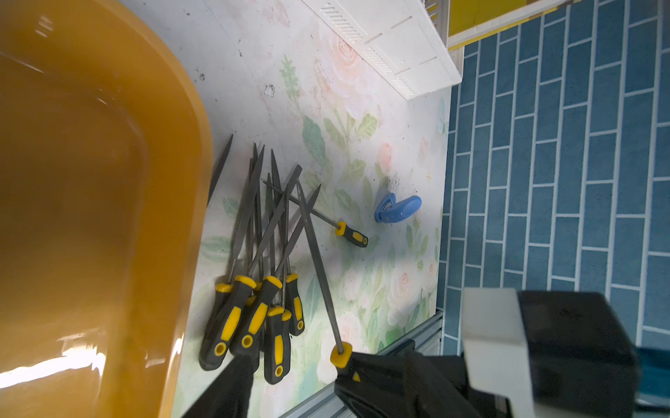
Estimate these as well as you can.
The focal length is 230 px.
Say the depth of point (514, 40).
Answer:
About 59.8 centimeters
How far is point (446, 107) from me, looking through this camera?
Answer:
About 60.9 centimeters
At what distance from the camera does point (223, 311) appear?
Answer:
About 18.3 centimeters
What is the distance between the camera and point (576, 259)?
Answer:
About 50.6 centimeters
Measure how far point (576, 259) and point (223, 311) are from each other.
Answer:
About 69.9 centimeters
